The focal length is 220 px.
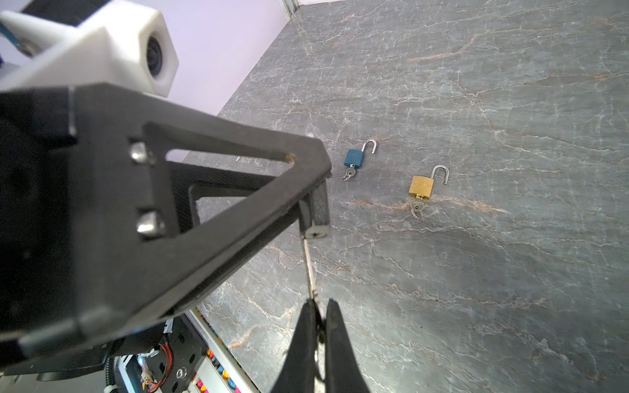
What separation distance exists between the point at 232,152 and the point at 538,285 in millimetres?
287

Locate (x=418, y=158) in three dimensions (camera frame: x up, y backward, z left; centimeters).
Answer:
(4.1, -30.6, -14.0)

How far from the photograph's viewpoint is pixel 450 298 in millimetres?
227

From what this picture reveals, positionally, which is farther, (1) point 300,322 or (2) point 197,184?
(2) point 197,184

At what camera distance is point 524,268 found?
0.22 meters

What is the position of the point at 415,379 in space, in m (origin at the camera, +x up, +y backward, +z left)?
(-0.170, -0.210, -0.093)

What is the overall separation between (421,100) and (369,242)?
22.5cm

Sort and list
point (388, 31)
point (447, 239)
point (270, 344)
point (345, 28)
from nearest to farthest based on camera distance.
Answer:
point (447, 239), point (270, 344), point (388, 31), point (345, 28)

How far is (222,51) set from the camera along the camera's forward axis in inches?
22.10

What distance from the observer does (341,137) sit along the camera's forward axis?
374 millimetres

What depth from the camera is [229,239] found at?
6.7cm

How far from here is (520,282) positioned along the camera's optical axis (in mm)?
212

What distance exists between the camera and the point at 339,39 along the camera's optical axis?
50.2 cm

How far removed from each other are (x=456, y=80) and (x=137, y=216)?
0.41 meters

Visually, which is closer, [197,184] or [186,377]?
[197,184]

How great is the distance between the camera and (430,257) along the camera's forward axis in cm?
25.0

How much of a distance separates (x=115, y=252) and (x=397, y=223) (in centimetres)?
27.2
